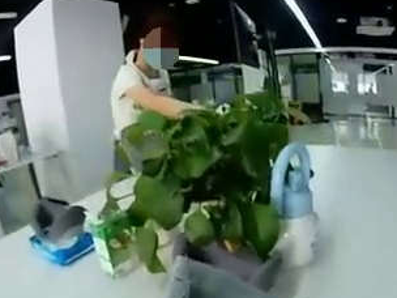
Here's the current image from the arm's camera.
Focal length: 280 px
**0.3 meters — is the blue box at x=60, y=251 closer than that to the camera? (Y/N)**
N.

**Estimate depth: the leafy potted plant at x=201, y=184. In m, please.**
Roughly 0.40 meters.

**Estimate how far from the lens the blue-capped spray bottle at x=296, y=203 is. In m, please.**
Roughly 0.41 meters.

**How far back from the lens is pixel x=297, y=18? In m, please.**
Roughly 4.55 meters.

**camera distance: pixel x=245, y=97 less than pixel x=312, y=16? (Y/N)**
Y.

